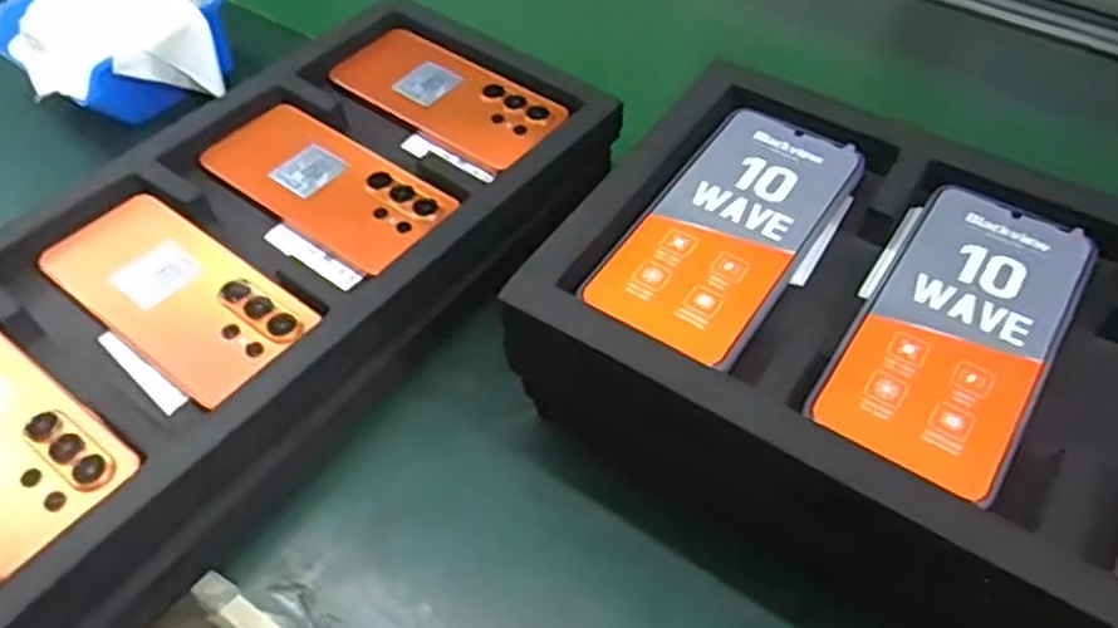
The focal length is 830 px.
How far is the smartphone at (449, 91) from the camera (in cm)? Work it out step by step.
Edge pixels: (353, 54), (538, 144)
Physical span across the line of sight: about 14.7 cm
Span in the image = sqrt((538 - 353)^2 + (144 - 54)^2) = 206 px
Distance from the camera = focal length * physical span / span in the image = 830 * 14.7 / 206 = 59.2 cm
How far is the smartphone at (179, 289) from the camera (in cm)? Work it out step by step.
Edge pixels: (91, 221), (263, 368)
Physical span across the line of sight: about 12.9 cm
Span in the image = sqrt((263 - 91)^2 + (368 - 221)^2) = 226 px
Distance from the camera = focal length * physical span / span in the image = 830 * 12.9 / 226 = 47.4 cm
